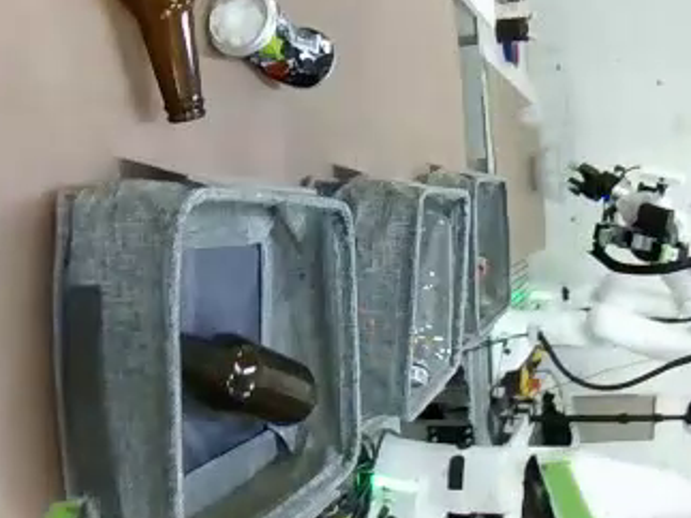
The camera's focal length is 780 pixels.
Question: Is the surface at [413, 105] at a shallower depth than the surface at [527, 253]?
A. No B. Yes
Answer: B

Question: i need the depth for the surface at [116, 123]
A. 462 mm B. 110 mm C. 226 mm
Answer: A

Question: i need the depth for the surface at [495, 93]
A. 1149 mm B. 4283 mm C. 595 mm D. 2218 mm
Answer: D

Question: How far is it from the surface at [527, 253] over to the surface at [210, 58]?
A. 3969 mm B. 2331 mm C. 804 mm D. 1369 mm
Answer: B

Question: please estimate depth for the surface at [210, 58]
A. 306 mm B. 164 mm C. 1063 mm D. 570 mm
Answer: D

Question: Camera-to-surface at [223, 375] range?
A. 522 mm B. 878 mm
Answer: A

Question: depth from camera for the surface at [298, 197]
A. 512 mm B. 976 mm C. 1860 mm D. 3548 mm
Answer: A

